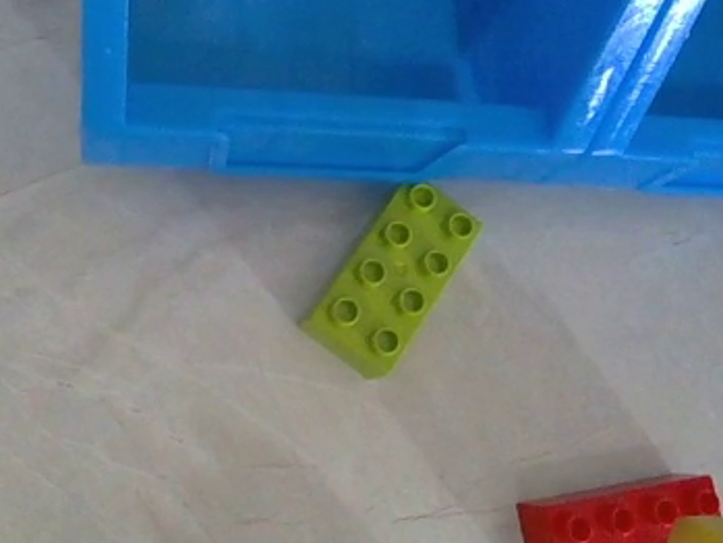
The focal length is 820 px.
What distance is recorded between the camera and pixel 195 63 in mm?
282

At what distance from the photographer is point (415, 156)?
10.14 inches

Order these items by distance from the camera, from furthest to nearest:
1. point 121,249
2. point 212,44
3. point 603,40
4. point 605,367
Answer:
point 605,367
point 212,44
point 121,249
point 603,40

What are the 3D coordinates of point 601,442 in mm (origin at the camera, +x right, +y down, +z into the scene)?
(84, 61, 303)

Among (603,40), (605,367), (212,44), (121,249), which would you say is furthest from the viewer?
(605,367)

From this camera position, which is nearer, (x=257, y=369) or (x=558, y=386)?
(x=257, y=369)

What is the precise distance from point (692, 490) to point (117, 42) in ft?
0.766

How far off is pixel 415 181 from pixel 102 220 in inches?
4.15

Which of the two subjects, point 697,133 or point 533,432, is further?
point 533,432

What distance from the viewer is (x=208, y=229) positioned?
274 millimetres

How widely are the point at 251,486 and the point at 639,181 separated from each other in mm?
168

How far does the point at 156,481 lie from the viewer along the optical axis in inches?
9.91

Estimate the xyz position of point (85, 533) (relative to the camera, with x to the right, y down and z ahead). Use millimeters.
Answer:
(-84, 81, 242)

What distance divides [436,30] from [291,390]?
14.8 cm

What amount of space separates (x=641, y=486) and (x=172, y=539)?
0.513 feet

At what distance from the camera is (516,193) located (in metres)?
0.315

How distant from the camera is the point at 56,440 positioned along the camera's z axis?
0.245 metres

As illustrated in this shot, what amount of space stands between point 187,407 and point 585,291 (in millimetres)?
153

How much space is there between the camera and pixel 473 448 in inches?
11.33

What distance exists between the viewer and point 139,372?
0.844 feet

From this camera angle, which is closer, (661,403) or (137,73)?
(137,73)

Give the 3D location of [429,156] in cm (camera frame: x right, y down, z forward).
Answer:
(2.1, -3.6, 25.8)

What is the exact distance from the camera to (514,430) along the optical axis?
0.965 feet
